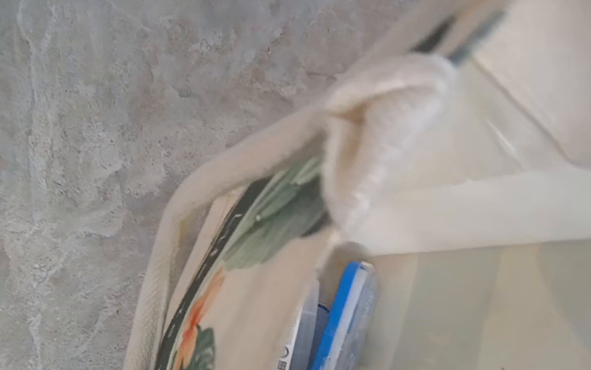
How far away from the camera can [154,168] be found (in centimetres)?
32.1

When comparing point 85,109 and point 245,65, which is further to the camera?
point 245,65

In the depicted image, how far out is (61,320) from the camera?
10.72 inches

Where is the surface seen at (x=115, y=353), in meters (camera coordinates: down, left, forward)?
(0.119, 0.135, 0.280)

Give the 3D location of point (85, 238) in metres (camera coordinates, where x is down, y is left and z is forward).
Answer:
(0.038, 0.161, 0.291)

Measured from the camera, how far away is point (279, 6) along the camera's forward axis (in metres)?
0.39

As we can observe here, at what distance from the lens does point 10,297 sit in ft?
0.86

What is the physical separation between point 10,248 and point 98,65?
153 millimetres

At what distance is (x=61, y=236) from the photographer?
11.21 inches

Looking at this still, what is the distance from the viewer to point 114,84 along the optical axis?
32.4 centimetres

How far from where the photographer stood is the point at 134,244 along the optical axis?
302mm

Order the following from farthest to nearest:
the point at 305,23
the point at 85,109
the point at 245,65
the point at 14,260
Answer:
the point at 305,23 → the point at 245,65 → the point at 85,109 → the point at 14,260

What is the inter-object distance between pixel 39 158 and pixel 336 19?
280 millimetres

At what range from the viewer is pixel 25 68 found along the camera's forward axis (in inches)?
11.91

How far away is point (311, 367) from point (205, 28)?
0.27 meters

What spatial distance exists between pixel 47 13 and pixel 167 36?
0.10 m

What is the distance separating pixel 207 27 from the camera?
0.36 m

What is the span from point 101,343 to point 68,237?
0.08 meters

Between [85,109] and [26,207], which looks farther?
[85,109]

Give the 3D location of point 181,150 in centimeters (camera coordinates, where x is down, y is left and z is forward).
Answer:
(-2.6, 9.5, 33.2)

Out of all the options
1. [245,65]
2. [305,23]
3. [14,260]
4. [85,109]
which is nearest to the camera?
[14,260]

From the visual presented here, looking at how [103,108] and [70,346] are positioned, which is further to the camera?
[103,108]

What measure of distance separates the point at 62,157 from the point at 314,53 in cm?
23.1
